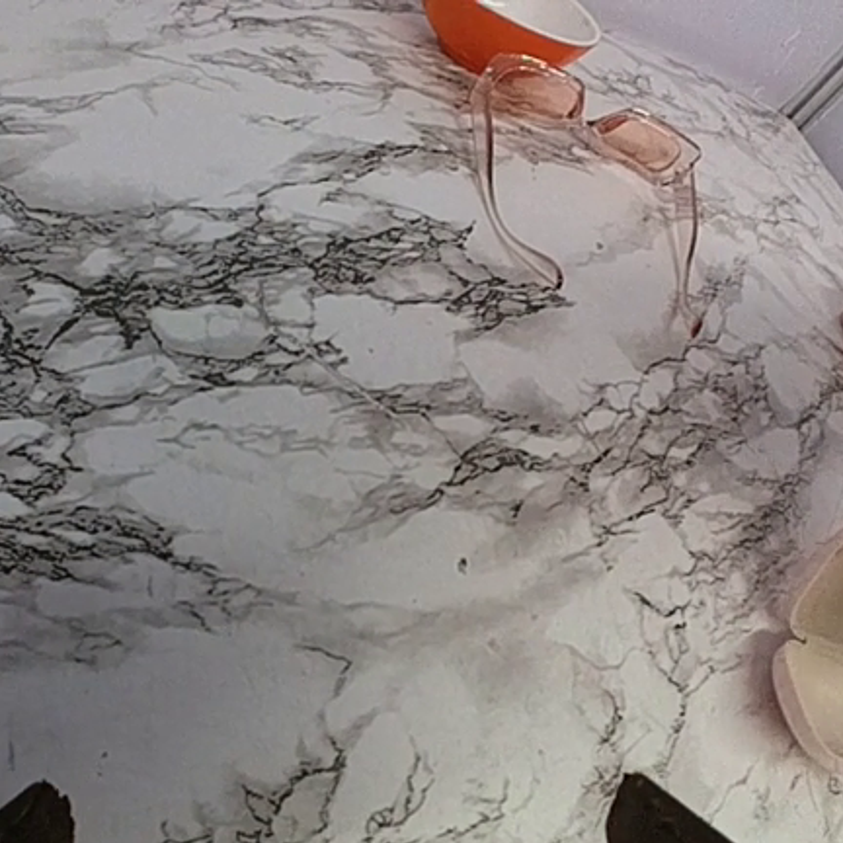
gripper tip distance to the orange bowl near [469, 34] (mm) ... 378
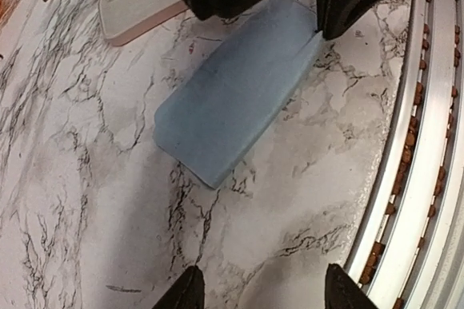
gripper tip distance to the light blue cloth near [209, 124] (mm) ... 101
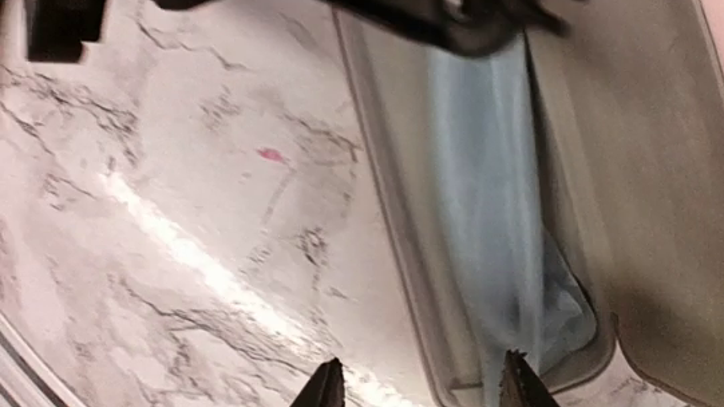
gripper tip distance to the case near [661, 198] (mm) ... 82
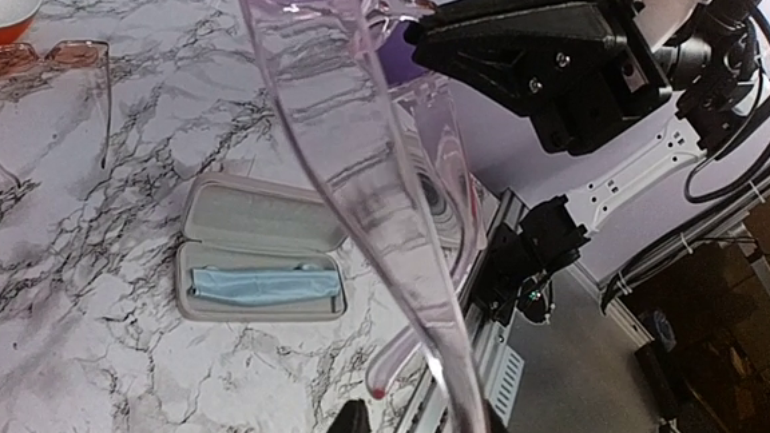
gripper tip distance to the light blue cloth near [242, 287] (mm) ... 316
